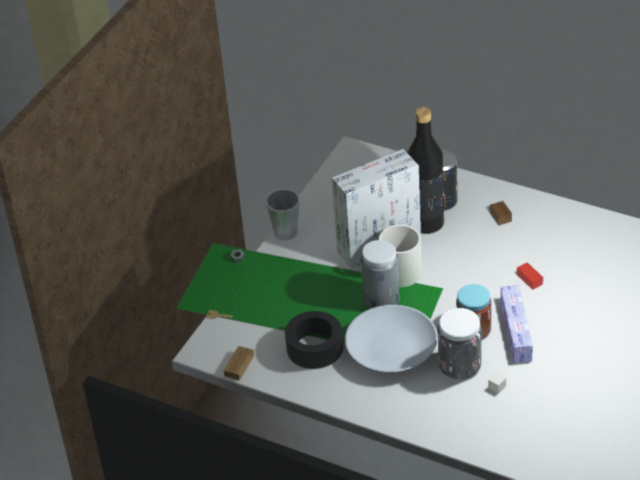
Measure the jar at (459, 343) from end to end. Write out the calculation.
Real size: about 13.8 cm
Edges: (459, 308), (459, 378)
Size in pixels = 378 - 308 = 70 px
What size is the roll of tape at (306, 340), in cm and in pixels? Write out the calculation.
Real size: about 11.2 cm
Edges: (285, 340), (342, 340)
Size in pixels = 342 - 285 = 57 px
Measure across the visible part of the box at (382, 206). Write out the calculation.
Real size: about 18.3 cm
Edges: (335, 225), (418, 192)
Size in pixels = sqrt((418 - 335)^2 + (225 - 192)^2) = 89 px
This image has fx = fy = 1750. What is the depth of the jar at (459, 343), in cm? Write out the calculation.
Depth = focal length * real size / size in pixels = 1750 * 13.8 / 70 = 345.0 cm
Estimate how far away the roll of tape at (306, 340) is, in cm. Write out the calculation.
Depth = focal length * real size / size in pixels = 1750 * 11.2 / 57 = 343.9 cm
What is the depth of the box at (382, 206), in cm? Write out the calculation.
Depth = focal length * real size / size in pixels = 1750 * 18.3 / 89 = 359.8 cm
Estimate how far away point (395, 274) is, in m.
3.486
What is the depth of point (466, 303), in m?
3.409
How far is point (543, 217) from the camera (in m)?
3.720
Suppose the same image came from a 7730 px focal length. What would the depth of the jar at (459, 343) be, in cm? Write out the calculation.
Depth = focal length * real size / size in pixels = 7730 * 13.8 / 70 = 1523.9 cm
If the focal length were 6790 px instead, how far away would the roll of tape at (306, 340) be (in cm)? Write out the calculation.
Depth = focal length * real size / size in pixels = 6790 * 11.2 / 57 = 1334.2 cm
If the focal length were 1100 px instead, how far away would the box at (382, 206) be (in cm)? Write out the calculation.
Depth = focal length * real size / size in pixels = 1100 * 18.3 / 89 = 226.2 cm
